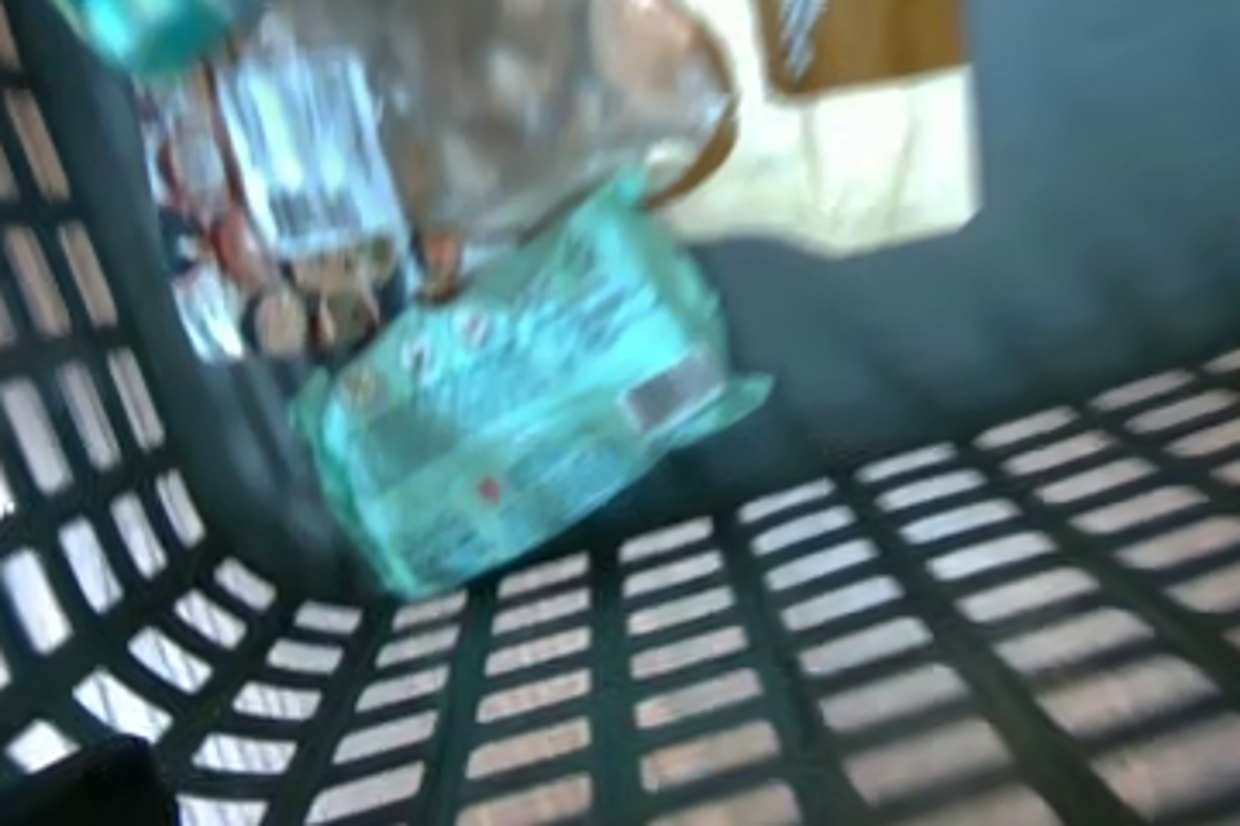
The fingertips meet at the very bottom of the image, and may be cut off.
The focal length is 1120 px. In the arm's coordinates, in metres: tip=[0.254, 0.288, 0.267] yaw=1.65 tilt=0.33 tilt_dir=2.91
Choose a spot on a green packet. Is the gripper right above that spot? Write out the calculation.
Green packet: at (525, 394)
Spot straight below the gripper: (627, 417)
Error right in the image ≈ -0.029 m
Error up in the image ≈ 0.007 m
Image right, in the arm's axes = (cos(yaw), sin(yaw)) = (cos(1.65), sin(1.65)) = (-0.079, 0.997)
Image up, in the arm's axes = (-sin(yaw), cos(yaw)) = (-0.997, -0.079)
Move = error right × image right + error up × image up = -0.029 × (-0.079, 0.997) + 0.007 × (-0.997, -0.079) = (-0.005, -0.029) m
Goal = tip + move = (0.254, 0.288) + (-0.005, -0.029) = (0.249, 0.259) m
Distance to move = √((-0.005)² + (-0.029)²) = 0.029 m
Lined up (within 0.02 m)? 0.029 ≥ 0.02, so no
